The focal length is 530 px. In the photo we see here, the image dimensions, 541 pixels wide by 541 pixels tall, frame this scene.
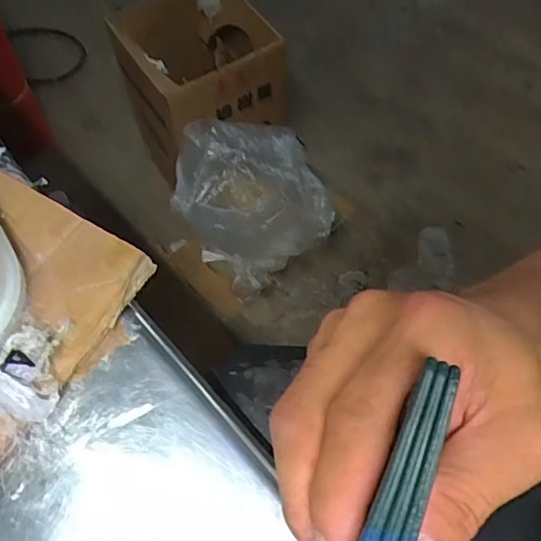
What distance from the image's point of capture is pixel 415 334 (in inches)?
6.39

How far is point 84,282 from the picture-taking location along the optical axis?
0.314 metres

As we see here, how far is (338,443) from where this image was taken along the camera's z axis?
0.151 metres

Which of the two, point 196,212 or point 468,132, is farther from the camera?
point 468,132

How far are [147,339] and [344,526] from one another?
184mm

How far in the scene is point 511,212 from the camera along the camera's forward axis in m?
1.286

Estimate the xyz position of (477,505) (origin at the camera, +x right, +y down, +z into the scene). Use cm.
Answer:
(6.3, 7.1, 16.2)

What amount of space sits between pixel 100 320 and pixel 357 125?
129.0 centimetres

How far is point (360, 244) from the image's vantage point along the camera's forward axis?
1.149m

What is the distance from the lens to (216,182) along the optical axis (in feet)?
2.729

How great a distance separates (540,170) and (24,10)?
1567mm

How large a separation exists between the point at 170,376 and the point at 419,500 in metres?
0.185

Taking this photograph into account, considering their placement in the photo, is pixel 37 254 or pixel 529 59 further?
pixel 529 59

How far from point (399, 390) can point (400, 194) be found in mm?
1143

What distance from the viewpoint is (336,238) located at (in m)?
1.162

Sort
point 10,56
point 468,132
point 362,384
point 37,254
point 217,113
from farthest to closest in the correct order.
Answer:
point 468,132
point 10,56
point 217,113
point 37,254
point 362,384

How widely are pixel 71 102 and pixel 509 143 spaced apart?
3.494 feet

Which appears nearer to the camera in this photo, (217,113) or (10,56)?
(217,113)

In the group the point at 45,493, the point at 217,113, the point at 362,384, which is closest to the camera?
the point at 362,384

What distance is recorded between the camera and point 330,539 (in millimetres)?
153

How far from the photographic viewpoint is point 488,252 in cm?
115.2

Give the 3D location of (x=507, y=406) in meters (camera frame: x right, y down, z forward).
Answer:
(0.076, 0.043, 0.171)

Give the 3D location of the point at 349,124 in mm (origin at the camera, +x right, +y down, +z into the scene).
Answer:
(221, -408, 1494)
